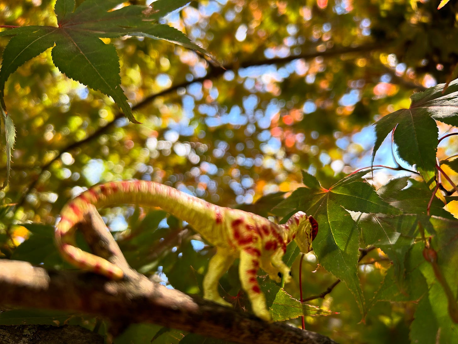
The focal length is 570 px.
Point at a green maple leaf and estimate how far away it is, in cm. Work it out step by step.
Position in the image: (337, 223)
Opposite edges: (330, 187), (363, 312)
Size in pixels = √((363 - 330)² + (312 - 187)²) = 129 px
True size ≈ 6.8 cm
Depth = focal length · true size / size in pixels = 570 · 6.8 / 129 = 30.0 cm
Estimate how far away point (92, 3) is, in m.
0.333
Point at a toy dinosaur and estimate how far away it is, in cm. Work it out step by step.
Position in the image: (205, 222)
Opposite edges: (61, 213), (306, 252)
Size in pixels = √((306 - 61)² + (252 - 213)²) = 248 px
True size ≈ 11.0 cm
Depth = focal length · true size / size in pixels = 570 · 11.0 / 248 = 25.3 cm
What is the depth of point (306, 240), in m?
0.284
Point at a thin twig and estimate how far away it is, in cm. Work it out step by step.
Position in the image: (301, 286)
Opposite edges: (301, 255), (303, 329)
Size in pixels = √((303 - 301)² + (329 - 255)²) = 74 px
True size ≈ 4.0 cm
Depth = focal length · true size / size in pixels = 570 · 4.0 / 74 = 30.8 cm
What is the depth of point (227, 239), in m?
0.256
